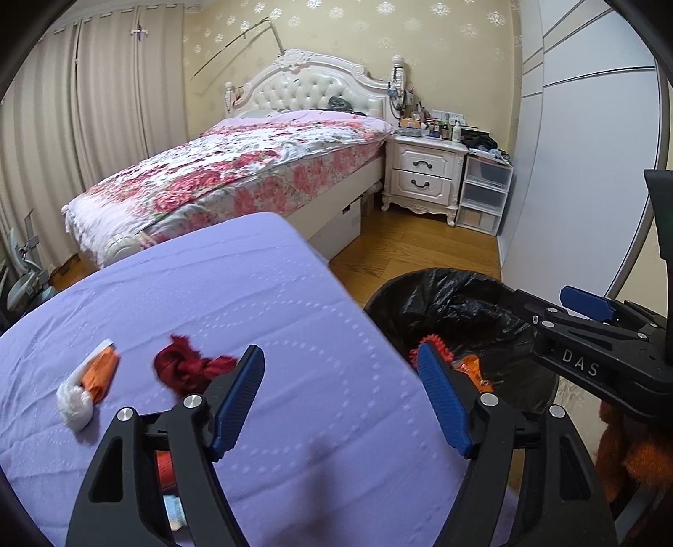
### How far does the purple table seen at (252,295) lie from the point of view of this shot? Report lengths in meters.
Its depth is about 0.235 meters.

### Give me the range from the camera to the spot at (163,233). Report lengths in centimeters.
I'd say 46.5 centimeters.

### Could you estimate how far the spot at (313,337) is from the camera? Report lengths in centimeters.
It's about 19.6 centimeters away.

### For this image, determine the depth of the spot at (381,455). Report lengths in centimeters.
The depth is 12.6 centimeters.

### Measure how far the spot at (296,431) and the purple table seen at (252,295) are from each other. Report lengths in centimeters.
About 13.7 centimeters, straight-line.

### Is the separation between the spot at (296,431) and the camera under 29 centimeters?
yep

